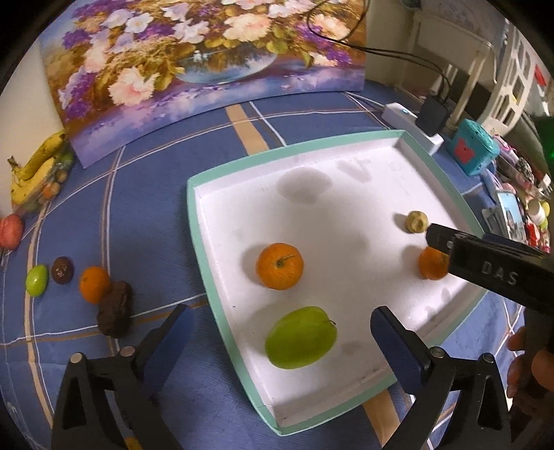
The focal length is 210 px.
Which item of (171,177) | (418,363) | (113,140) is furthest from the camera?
(113,140)

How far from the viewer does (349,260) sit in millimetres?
183

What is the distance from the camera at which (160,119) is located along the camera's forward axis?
10.63 inches

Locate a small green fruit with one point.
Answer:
(36, 279)

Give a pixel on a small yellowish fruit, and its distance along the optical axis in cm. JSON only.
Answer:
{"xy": [417, 221], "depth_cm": 18.1}

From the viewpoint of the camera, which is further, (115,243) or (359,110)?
(359,110)

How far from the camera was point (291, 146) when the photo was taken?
8.08 inches

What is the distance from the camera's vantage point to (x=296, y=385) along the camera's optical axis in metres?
0.138

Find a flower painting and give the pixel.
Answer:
(193, 62)

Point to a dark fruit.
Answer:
[62,270]

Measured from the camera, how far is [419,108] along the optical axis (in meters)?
0.363

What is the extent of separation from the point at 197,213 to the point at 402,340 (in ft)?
0.591

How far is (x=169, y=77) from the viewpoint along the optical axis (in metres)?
0.222

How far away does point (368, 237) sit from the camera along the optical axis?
193mm

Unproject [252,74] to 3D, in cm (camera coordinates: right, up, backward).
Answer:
(-4.6, 28.2, -27.2)

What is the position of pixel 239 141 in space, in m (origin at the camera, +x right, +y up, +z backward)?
(-0.052, 0.131, -0.248)

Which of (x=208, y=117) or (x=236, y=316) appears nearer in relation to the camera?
(x=236, y=316)

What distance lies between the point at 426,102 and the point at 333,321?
340 mm

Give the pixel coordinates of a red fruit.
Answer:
[10, 230]

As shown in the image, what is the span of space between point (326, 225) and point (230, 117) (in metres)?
0.232

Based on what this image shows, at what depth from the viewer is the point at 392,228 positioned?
7.80 inches

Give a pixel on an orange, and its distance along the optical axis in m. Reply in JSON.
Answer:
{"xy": [279, 265], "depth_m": 0.151}

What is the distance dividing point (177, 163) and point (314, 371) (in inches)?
10.75
